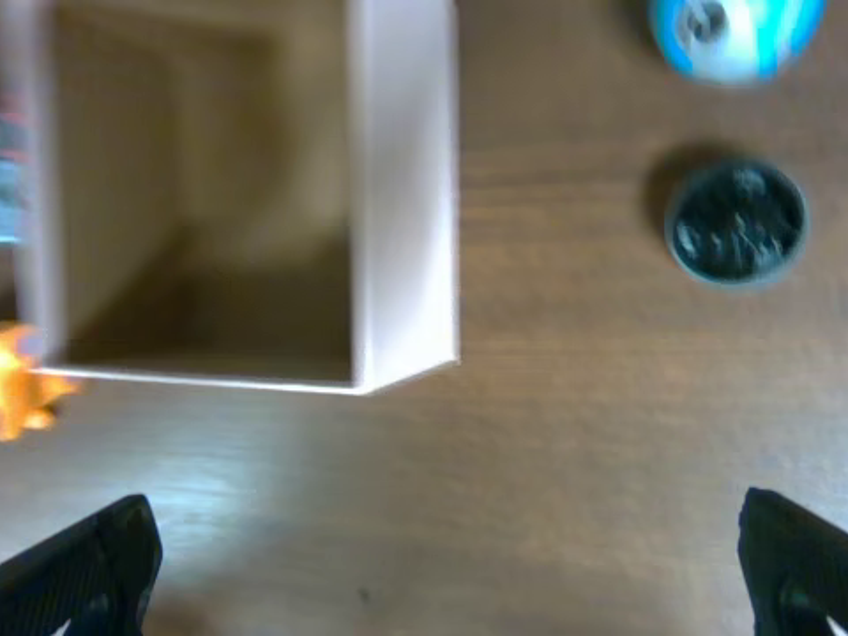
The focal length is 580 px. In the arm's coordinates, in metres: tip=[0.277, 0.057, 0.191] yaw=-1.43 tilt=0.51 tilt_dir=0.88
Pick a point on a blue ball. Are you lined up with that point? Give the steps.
Blue ball: pixel (730, 41)
Spot straight below the gripper: (580, 365)
Gap right in the image ≈ 0.057 m
Gap up in the image ≈ 0.130 m
Image right, in the arm's axes = (cos(yaw), sin(yaw)) = (cos(-1.43), sin(-1.43)) = (0.140, -0.990)
Image up, in the arm's axes = (-sin(yaw), cos(yaw)) = (0.990, 0.140)
Move = gap right * image right + gap up * image up = 0.057 * (0.140, -0.990) + 0.130 * (0.990, 0.140) = (0.137, -0.038) m
New position = tip + move = (0.277, 0.057) + (0.137, -0.038) = (0.414, 0.019) m
Length of the move = sqrt(0.137^2 + (-0.038)^2) = 0.142 m
Lined up (within 0.02 m)? 0.142 >= 0.02, so no
